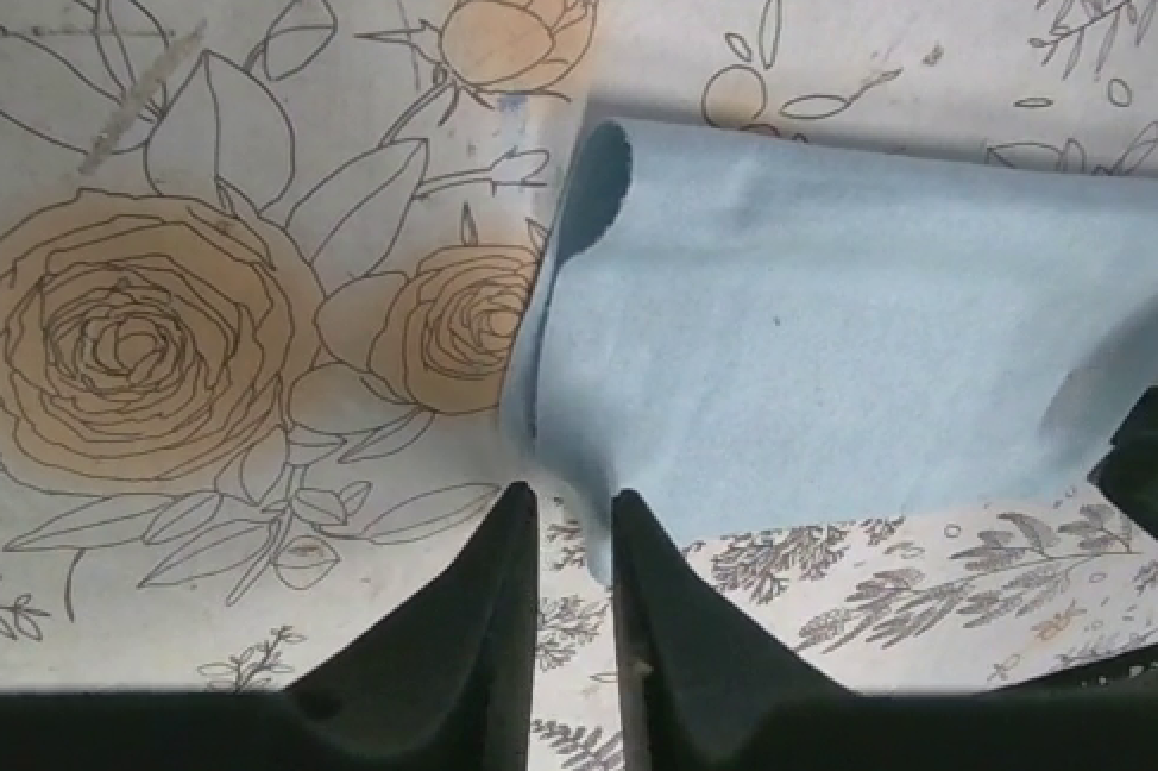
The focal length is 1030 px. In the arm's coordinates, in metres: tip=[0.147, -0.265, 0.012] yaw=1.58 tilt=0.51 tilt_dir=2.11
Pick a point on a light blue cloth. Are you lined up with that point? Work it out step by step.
Light blue cloth: pixel (850, 334)
Spot straight below the gripper: (557, 479)
Offset right in the image ≈ 0.051 m
Offset up in the image ≈ 0.013 m
Image right, in the arm's axes = (cos(yaw), sin(yaw)) = (cos(1.58), sin(1.58)) = (-0.009, 1.000)
Image up, in the arm's axes = (-sin(yaw), cos(yaw)) = (-1.000, -0.009)
Move = offset right × image right + offset up × image up = 0.051 × (-0.009, 1.000) + 0.013 × (-1.000, -0.009) = (-0.013, 0.051) m
Goal = tip + move = (0.147, -0.265) + (-0.013, 0.051) = (0.134, -0.214) m
Length of the move = √((-0.013)² + 0.051²) = 0.053 m
Lined up (within 0.02 m)? 0.053 ≥ 0.02, so no
